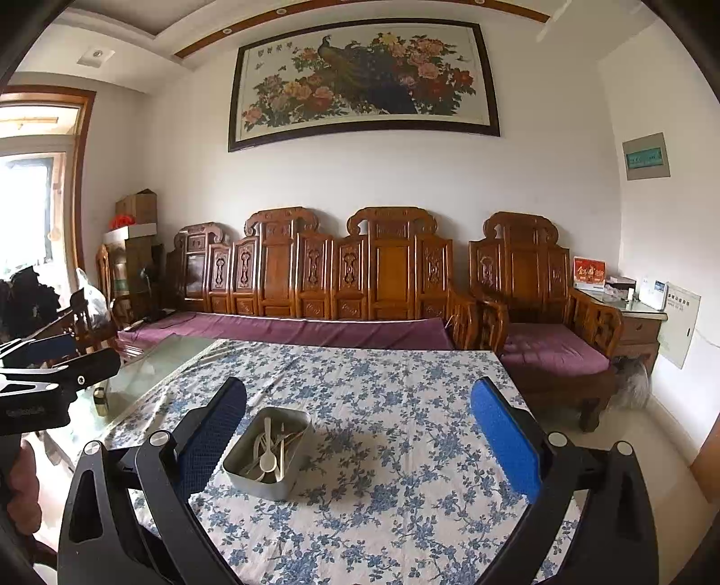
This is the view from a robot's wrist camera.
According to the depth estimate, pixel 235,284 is 175 centimetres from the camera.
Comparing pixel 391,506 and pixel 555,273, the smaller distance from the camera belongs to pixel 391,506.
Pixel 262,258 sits 171 centimetres from the camera.
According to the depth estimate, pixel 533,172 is 134 centimetres from the camera.
